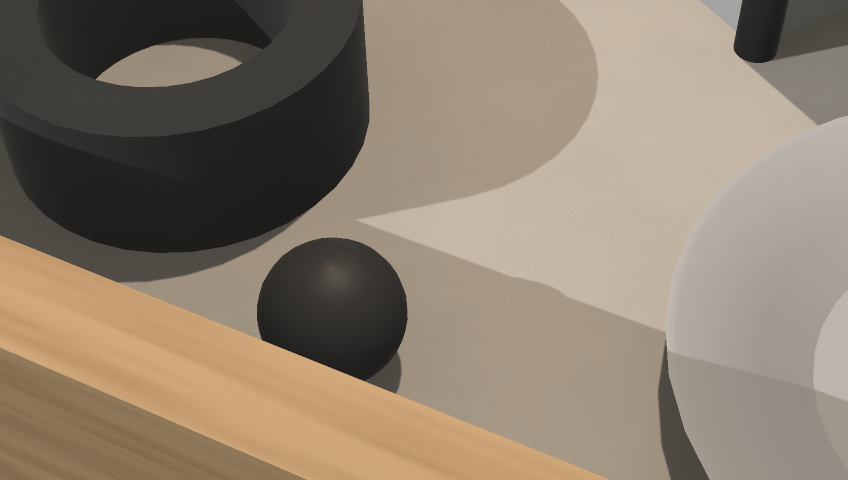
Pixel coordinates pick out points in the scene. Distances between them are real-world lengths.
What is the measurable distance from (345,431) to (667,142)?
242 mm

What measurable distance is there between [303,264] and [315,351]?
2.2 cm

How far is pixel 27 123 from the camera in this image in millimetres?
386

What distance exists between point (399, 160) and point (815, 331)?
0.135m

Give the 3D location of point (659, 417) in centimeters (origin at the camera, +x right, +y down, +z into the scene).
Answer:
(6.2, 4.7, 37.0)

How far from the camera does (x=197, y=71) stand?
0.462 m

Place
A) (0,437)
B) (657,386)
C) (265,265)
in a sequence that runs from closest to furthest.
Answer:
(0,437) < (657,386) < (265,265)

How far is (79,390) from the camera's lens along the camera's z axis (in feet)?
0.752

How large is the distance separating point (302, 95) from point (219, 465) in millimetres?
180

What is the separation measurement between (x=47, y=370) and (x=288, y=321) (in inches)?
4.97

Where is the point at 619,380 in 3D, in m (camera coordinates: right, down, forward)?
(0.053, 0.038, 0.378)

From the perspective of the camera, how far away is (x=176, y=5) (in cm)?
46.2

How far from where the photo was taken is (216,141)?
38.0cm

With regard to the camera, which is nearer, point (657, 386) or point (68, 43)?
point (657, 386)

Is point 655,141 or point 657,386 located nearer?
point 657,386

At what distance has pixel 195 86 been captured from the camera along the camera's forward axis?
387mm

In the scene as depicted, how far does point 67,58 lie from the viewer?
0.440 meters

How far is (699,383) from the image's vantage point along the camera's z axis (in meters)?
0.353

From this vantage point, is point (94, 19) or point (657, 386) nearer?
point (657, 386)

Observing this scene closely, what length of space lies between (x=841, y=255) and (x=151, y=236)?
0.648 ft

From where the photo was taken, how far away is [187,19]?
467 millimetres

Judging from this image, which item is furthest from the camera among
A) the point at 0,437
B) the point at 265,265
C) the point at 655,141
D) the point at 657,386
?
the point at 655,141

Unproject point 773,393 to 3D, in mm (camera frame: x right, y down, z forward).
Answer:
(91, 40, 363)
